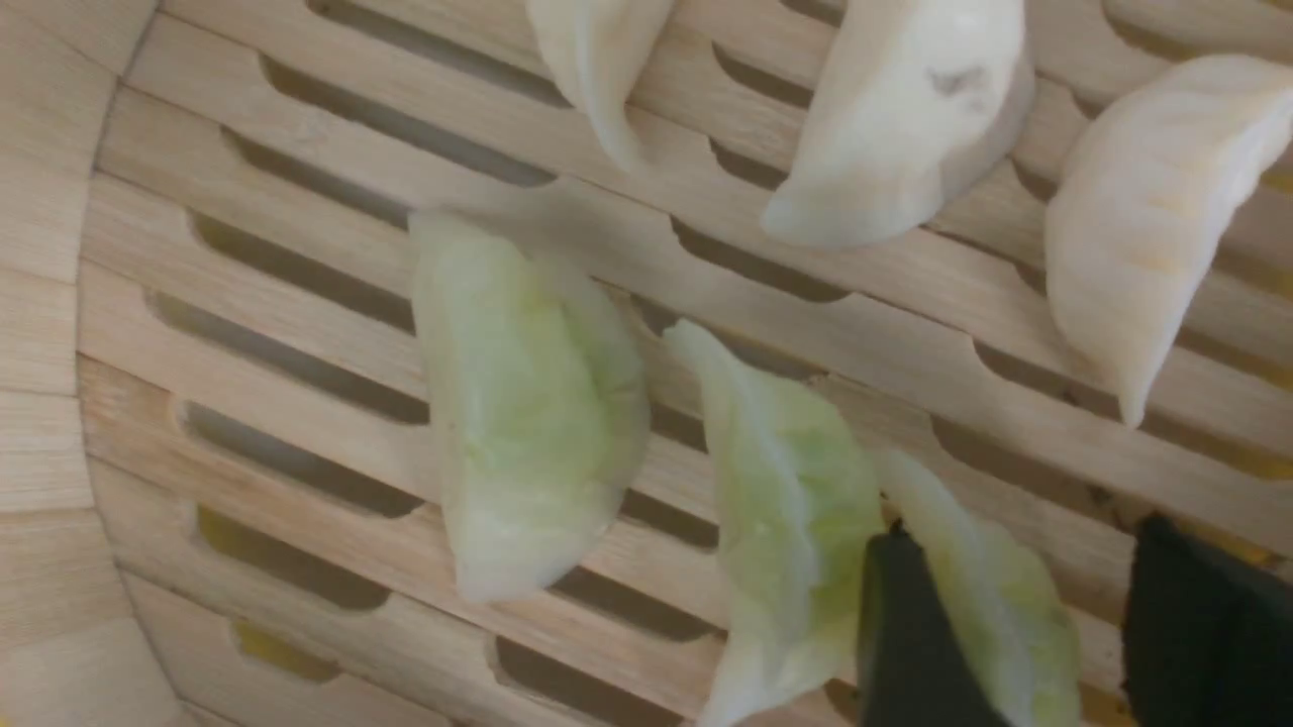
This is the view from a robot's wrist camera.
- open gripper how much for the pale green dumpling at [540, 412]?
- Probably around 3.1cm.
